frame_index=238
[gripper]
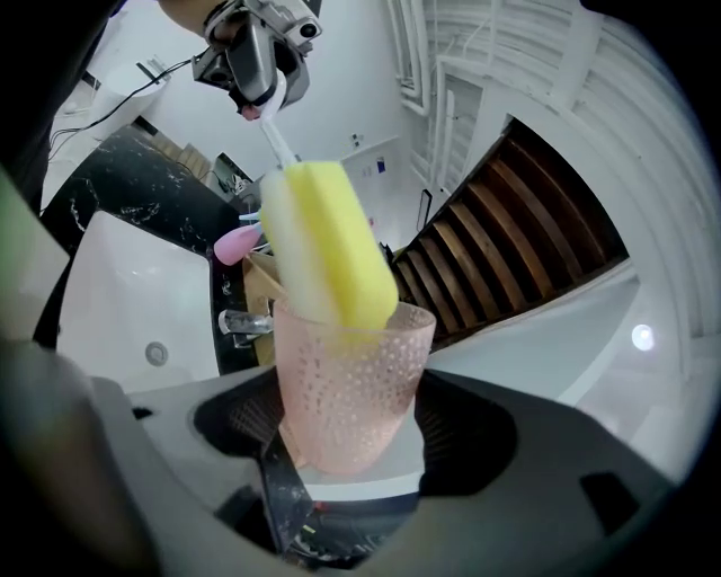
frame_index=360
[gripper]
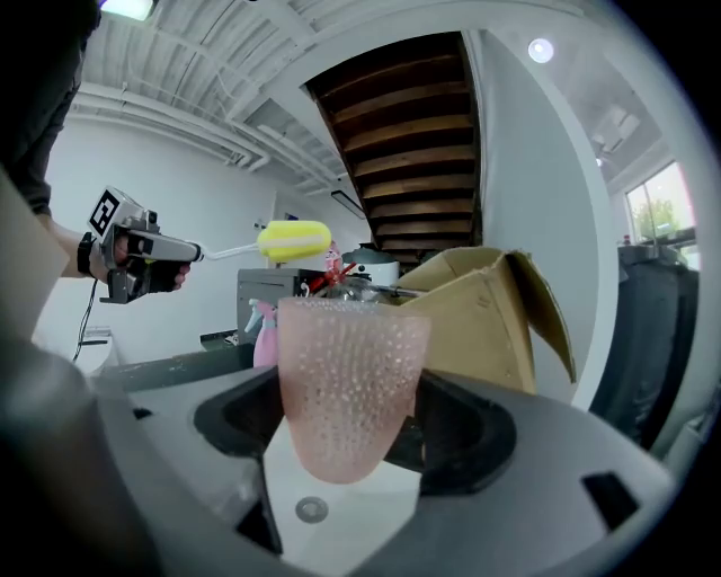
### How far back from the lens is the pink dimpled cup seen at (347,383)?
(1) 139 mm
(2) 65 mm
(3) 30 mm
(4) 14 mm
2

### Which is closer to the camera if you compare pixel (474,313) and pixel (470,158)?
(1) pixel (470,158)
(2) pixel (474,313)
2

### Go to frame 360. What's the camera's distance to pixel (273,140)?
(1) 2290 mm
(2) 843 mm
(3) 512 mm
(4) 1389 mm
4

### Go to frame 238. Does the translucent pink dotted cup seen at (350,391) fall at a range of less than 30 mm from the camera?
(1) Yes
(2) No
2

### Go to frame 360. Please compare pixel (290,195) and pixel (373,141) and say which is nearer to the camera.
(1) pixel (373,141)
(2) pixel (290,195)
1

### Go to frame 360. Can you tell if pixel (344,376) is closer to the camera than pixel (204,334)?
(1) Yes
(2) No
1

